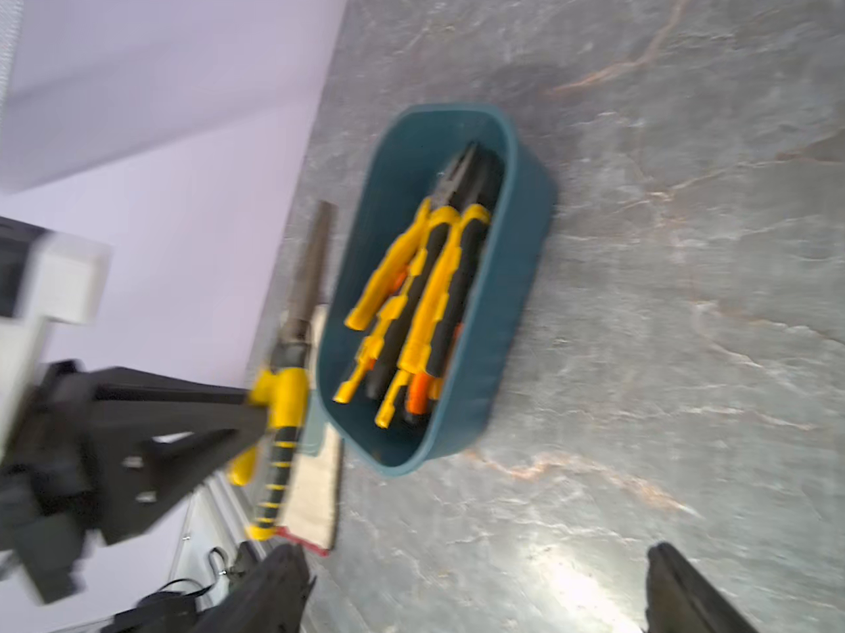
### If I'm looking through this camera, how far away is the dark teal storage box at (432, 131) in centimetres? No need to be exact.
approx. 36 centimeters

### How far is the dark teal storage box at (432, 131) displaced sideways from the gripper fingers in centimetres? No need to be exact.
left 3 centimeters

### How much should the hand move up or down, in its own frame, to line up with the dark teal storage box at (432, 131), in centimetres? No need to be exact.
up 6 centimeters

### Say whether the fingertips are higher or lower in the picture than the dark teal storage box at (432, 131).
lower

